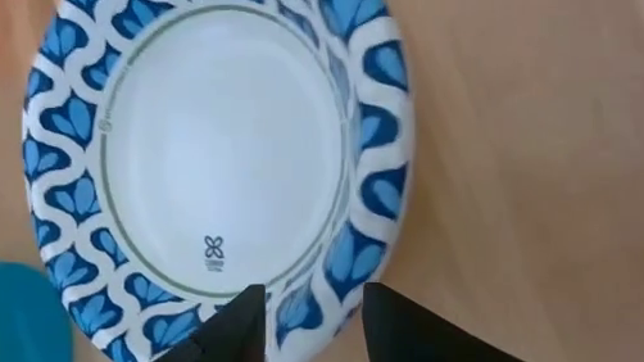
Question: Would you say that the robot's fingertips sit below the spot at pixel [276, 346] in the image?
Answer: no

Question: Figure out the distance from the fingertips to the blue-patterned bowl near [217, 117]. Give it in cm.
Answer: 11.1

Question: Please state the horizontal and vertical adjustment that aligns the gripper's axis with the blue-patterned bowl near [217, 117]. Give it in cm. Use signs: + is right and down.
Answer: -3.6, -3.7

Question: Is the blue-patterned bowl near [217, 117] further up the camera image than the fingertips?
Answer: yes

